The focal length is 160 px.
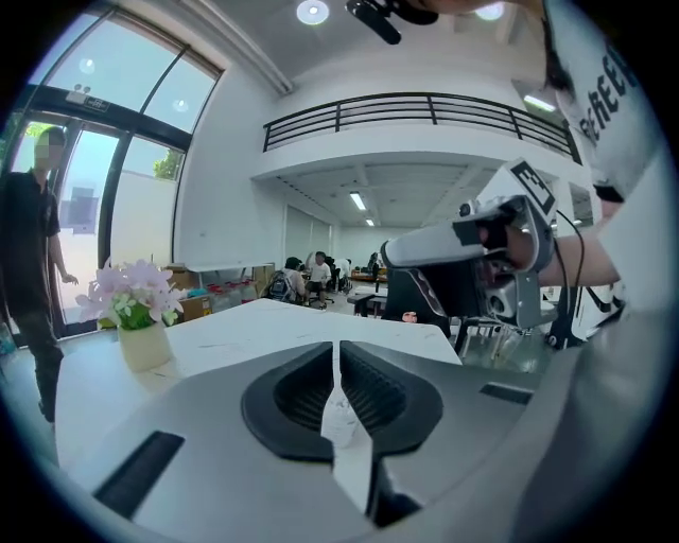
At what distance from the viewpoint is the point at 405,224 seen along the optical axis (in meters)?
4.989

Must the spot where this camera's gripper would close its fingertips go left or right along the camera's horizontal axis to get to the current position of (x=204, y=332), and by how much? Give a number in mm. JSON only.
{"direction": "left", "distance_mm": 350}

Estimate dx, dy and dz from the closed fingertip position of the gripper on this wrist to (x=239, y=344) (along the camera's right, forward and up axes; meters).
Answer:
(-0.232, 0.203, -0.126)

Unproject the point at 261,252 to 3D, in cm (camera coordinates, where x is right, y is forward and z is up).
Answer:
(-149.1, 299.0, 26.9)

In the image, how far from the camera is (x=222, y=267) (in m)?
1.707

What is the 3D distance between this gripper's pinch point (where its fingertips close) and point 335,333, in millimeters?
330

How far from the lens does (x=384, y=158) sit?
1.936m

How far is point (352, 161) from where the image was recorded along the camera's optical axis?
2101 millimetres

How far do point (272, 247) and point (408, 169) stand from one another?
122.48 inches

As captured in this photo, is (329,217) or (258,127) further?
(329,217)

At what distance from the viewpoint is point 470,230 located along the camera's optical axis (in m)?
0.098

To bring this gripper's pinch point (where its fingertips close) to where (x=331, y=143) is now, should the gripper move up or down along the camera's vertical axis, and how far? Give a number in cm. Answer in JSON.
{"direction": "up", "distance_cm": 184.8}

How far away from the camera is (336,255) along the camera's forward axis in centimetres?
574.2

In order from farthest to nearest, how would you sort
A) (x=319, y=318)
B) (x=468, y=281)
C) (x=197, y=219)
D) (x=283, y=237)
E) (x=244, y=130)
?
(x=283, y=237), (x=244, y=130), (x=197, y=219), (x=319, y=318), (x=468, y=281)

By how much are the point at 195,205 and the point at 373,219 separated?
4684 mm

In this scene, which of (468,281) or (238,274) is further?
(238,274)

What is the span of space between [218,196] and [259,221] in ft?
3.062

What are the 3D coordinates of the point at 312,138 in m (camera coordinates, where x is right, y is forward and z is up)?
(-0.379, 2.078, 1.992)

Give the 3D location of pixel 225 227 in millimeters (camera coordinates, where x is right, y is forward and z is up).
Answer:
(-1765, 2201, 619)

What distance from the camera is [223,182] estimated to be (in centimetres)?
203.5

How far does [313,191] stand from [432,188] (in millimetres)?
2853

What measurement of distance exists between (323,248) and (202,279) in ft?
13.703

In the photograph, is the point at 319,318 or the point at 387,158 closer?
the point at 319,318

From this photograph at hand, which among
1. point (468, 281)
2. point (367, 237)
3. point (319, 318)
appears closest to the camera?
point (468, 281)

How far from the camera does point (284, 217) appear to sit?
11.488 ft

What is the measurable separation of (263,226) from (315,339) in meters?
3.116

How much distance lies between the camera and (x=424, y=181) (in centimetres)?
283.7
